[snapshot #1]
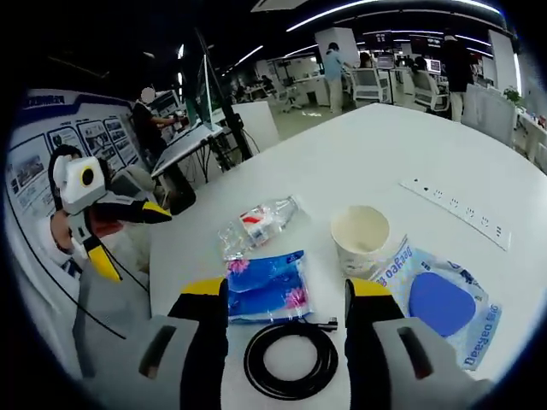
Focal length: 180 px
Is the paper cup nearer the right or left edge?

right

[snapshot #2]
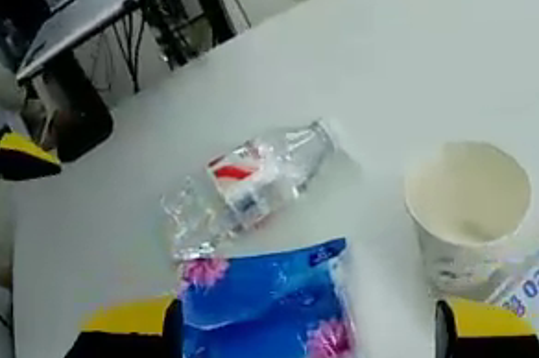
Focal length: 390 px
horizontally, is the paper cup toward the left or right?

right

